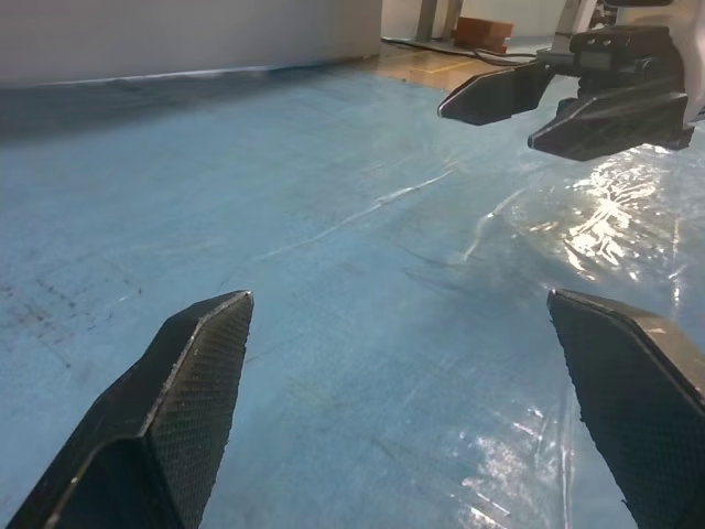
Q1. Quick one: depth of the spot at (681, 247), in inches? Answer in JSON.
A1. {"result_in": 10.9}

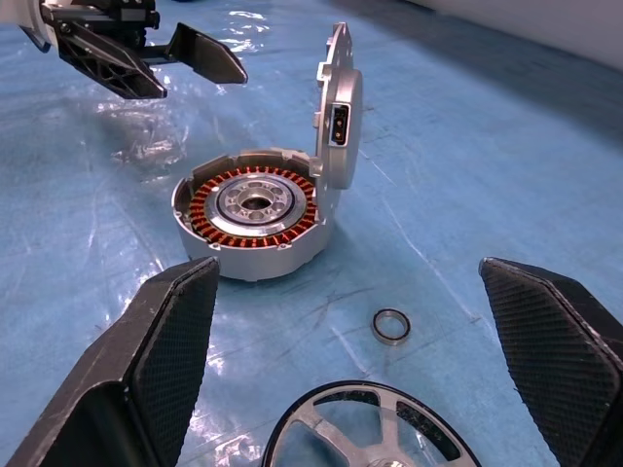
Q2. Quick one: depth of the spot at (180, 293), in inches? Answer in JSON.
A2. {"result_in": 3.0}

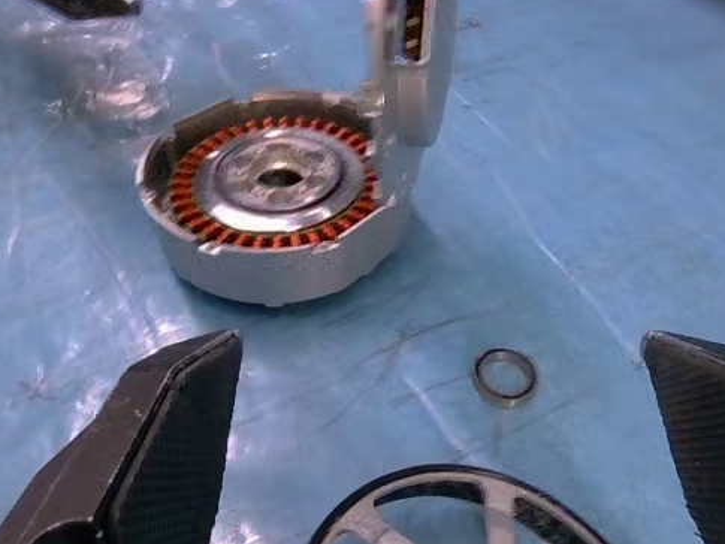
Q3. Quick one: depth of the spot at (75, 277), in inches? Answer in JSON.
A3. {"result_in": 8.5}

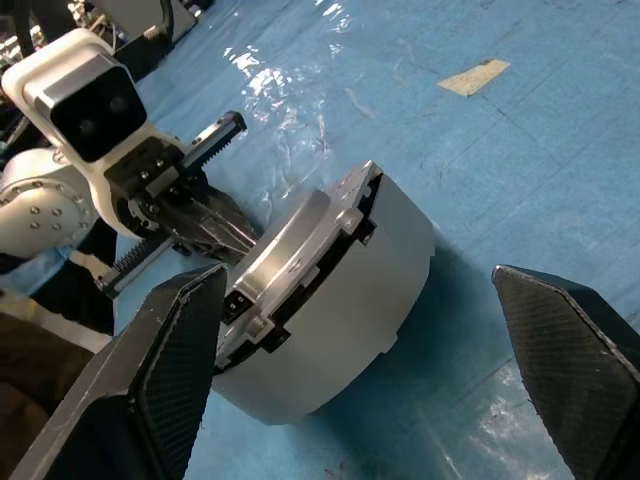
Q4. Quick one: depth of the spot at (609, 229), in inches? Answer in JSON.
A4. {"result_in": 4.9}

